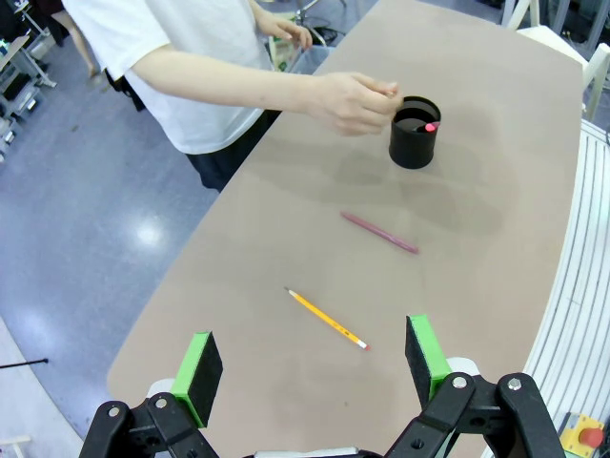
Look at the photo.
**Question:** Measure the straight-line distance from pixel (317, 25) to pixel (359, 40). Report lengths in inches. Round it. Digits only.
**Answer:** 72

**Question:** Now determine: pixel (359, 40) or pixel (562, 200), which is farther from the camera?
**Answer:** pixel (359, 40)

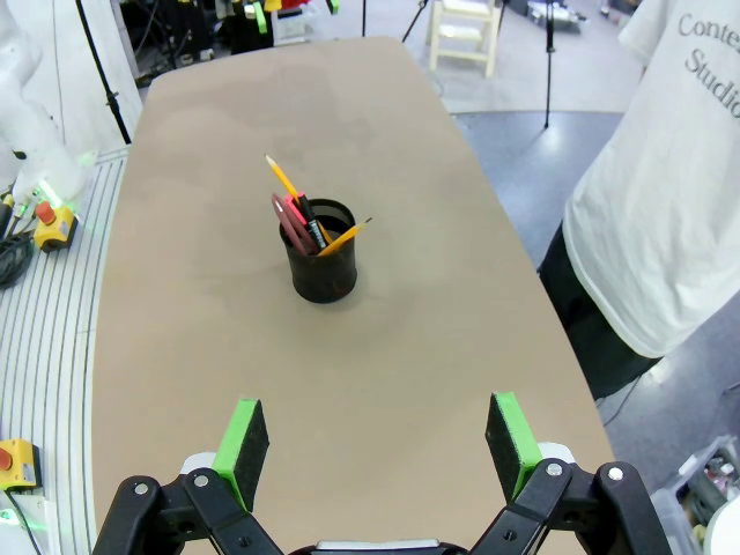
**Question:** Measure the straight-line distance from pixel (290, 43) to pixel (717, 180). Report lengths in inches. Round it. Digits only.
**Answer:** 117

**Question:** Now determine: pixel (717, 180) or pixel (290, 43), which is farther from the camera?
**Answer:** pixel (290, 43)

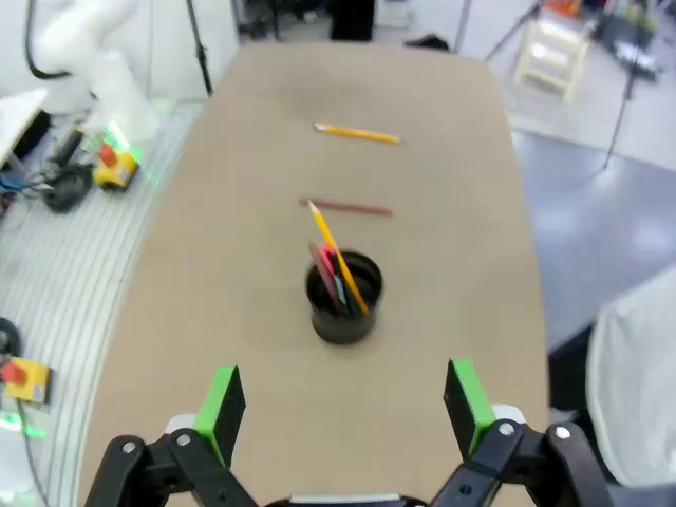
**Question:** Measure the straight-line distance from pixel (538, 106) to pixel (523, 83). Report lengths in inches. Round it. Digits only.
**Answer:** 9

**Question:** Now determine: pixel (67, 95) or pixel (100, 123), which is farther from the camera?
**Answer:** pixel (67, 95)

